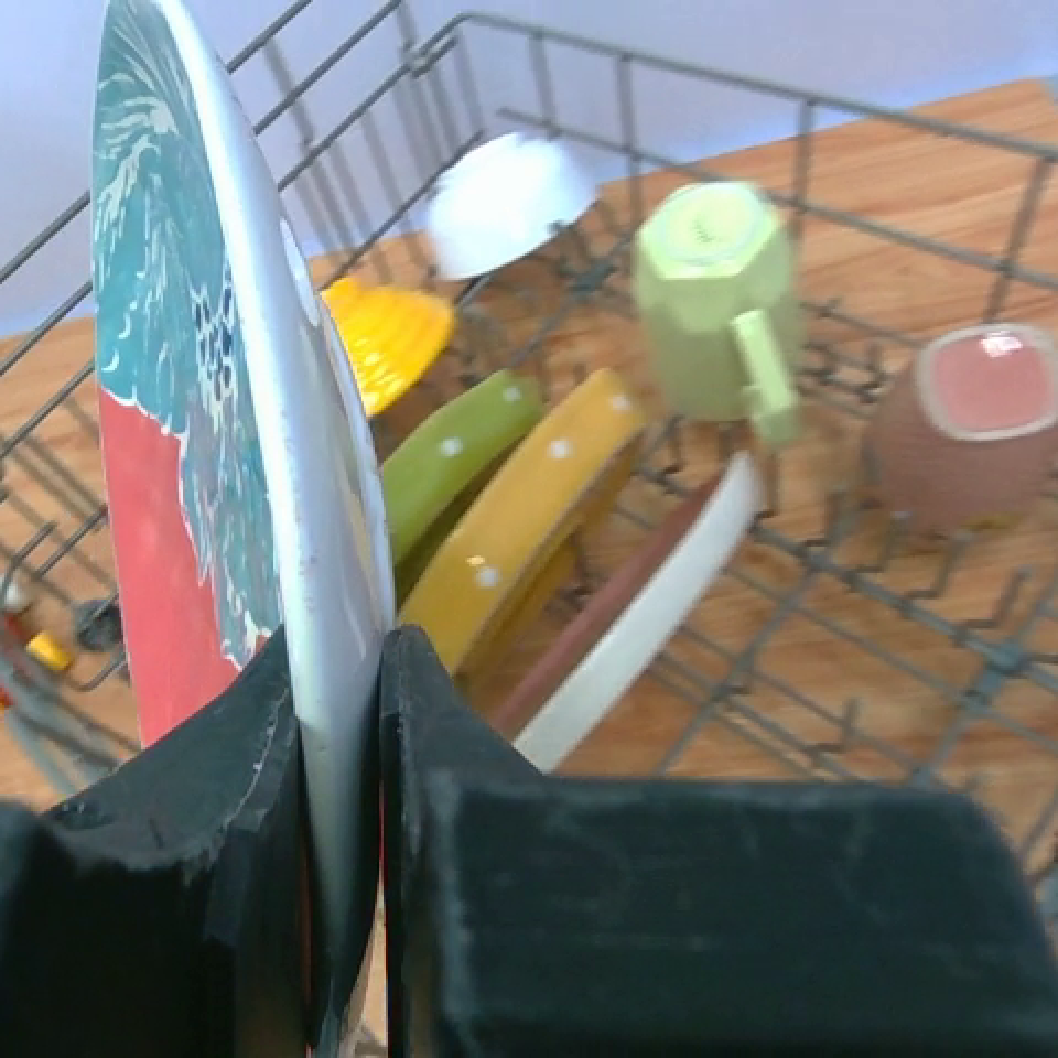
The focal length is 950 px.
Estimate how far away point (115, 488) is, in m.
0.285
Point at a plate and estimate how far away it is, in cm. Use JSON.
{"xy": [247, 530], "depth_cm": 19.9}
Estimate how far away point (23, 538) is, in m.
0.681
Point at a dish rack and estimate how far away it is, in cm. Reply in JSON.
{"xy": [1041, 666], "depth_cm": 43.6}
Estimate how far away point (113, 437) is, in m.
0.278
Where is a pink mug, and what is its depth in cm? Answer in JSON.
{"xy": [975, 424], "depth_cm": 36.5}
